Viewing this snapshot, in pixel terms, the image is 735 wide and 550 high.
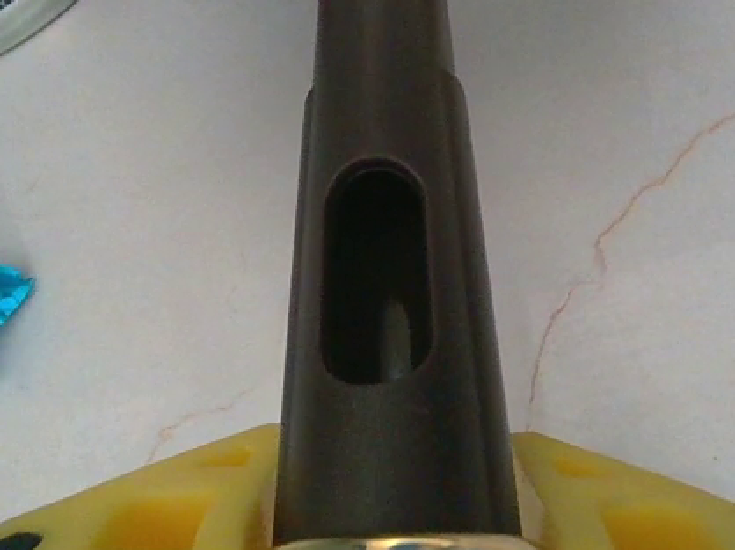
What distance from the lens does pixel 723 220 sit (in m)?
0.186

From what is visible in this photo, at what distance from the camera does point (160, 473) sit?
0.081 metres

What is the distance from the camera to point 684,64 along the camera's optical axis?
0.202 metres

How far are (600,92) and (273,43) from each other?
0.384 ft

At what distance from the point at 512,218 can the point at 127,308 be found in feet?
0.416

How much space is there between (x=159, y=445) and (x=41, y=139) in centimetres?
12.9

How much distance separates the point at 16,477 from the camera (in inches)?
8.76

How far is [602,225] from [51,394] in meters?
0.179

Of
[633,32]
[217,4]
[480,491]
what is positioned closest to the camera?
[480,491]

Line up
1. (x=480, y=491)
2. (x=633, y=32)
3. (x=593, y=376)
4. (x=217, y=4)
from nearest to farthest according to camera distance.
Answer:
1. (x=480, y=491)
2. (x=593, y=376)
3. (x=633, y=32)
4. (x=217, y=4)

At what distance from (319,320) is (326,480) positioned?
17 millimetres

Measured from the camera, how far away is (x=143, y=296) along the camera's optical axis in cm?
22.9

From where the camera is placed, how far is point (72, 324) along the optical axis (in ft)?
0.766

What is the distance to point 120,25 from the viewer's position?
270 millimetres

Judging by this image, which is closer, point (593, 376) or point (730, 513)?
point (730, 513)

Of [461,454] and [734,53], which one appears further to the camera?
[734,53]

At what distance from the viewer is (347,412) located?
7.0 cm

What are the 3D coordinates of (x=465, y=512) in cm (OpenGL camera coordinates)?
(0.9, -2.2, -6.6)

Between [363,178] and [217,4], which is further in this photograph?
[217,4]

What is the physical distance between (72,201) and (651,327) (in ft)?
0.647

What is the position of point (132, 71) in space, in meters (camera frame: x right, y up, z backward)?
(-0.089, 0.078, -0.261)

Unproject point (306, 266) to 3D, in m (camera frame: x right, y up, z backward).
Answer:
(-0.007, 0.001, -0.080)

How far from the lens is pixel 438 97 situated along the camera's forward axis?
0.087 metres
